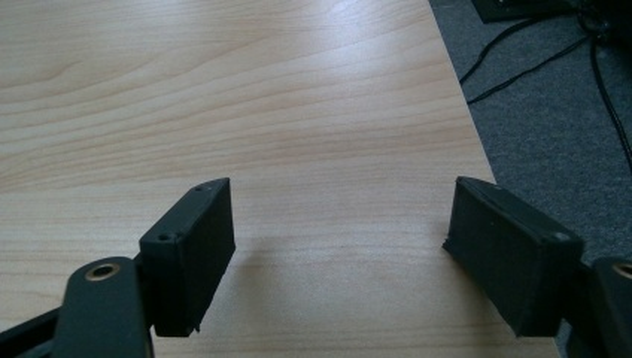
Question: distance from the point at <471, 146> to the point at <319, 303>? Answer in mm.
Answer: Approximately 82 millimetres.

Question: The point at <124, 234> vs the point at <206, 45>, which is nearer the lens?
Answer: The point at <124, 234>, I think.

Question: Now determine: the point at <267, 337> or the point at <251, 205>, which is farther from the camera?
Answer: Probably the point at <251, 205>.

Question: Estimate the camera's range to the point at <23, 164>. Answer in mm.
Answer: I'd estimate 146 millimetres.

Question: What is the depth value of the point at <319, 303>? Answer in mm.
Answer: It's 102 millimetres away.

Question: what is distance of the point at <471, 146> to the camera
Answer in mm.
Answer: 126 millimetres, roughly.

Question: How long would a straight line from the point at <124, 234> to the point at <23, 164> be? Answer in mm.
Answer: 71 millimetres

